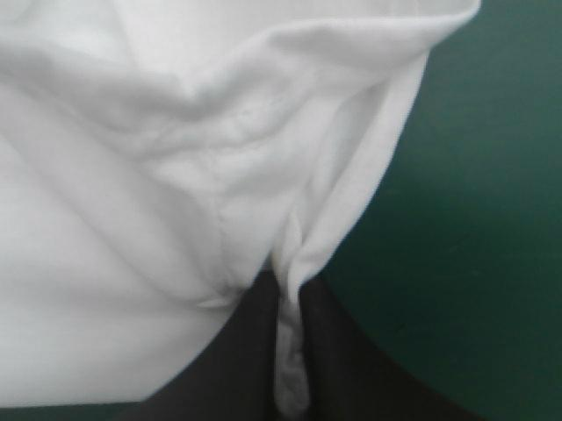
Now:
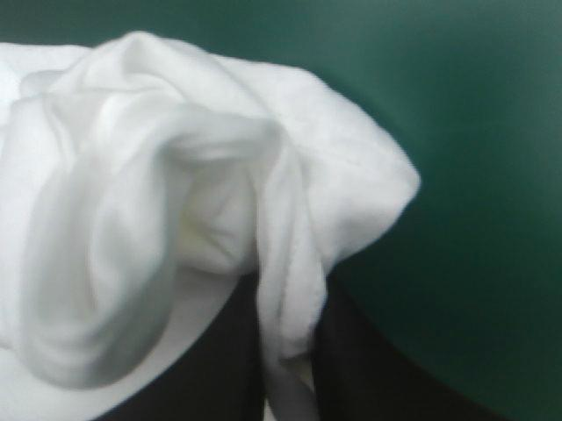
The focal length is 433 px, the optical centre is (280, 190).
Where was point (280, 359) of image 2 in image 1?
moved
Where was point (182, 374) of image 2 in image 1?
on the gripper
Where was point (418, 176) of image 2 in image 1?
moved
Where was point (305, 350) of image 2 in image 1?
moved
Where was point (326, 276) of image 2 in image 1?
on the gripper
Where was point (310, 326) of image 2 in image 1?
moved
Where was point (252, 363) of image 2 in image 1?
on the gripper
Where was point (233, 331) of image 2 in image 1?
on the gripper
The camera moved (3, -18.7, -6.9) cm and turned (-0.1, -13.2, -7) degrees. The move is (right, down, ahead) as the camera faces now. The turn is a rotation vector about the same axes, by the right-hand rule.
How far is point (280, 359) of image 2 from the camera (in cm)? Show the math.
Match in image 1: it moved, so can't triangulate
Estimated depth ≈ 10.1 cm
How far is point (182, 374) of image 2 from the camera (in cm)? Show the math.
Match in image 1: it moves with the camera, so can't triangulate
Estimated depth ≈ 7.3 cm
